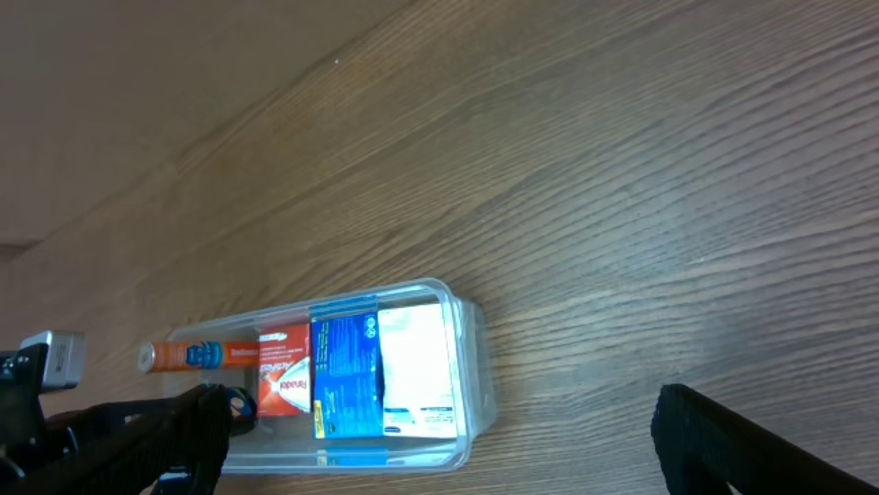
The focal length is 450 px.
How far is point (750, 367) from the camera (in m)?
0.311
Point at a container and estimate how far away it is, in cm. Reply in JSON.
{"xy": [279, 448], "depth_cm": 43.5}
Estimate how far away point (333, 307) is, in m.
0.404
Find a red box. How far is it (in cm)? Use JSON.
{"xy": [284, 349], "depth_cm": 46.2}
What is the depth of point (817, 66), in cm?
32.2
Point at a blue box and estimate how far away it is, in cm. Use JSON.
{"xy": [344, 336], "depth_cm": 42.9}
